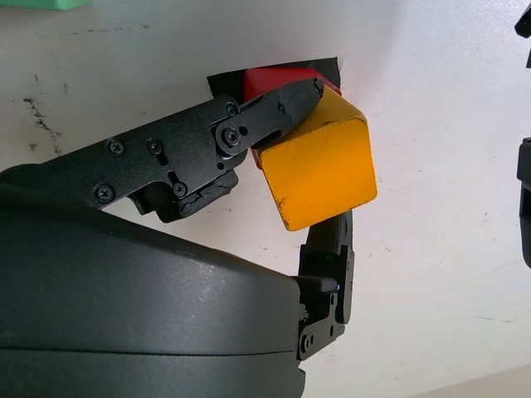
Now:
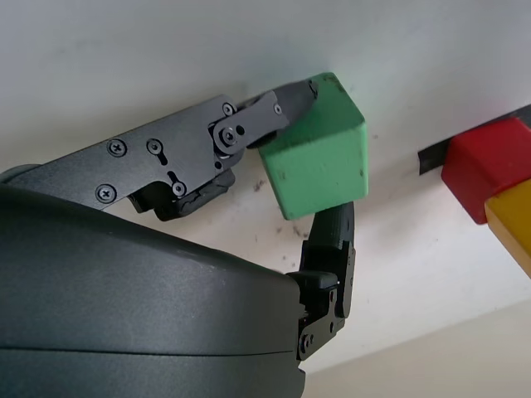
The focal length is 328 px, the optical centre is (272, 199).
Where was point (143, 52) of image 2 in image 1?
out of view
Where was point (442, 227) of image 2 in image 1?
[263, 225]
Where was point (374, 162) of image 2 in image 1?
[151, 73]
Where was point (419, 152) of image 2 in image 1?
[207, 81]
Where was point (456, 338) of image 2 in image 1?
out of view
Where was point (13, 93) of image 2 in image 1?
out of view
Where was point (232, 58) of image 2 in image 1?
out of view
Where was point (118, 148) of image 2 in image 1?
on the gripper
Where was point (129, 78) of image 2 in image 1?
out of view
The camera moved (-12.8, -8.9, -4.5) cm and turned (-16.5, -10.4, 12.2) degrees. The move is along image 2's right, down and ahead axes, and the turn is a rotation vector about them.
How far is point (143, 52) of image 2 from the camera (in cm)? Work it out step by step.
Same point in image 1: out of view, so can't triangulate
Estimated depth ≈ 13.6 cm
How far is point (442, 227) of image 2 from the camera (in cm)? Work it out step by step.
Same point in image 1: (263, 225)
Lens distortion: small
With the camera's turn undone = (263, 225) rotated by (16.5, 10.4, -12.2) degrees = (319, 125)
Parallax in x = 319 - 442 = -123 px
Pixels from centre = 319 - 272 = 47 px
Depth = (focal length · move right - pixels from centre · move ahead) / parallax = (328 · (-12.8) - 47 · (-4.5)) / (-123) = (-4198.4 - (-211.5)) / (-123) = -3986.9 / (-123) = 32.4 cm
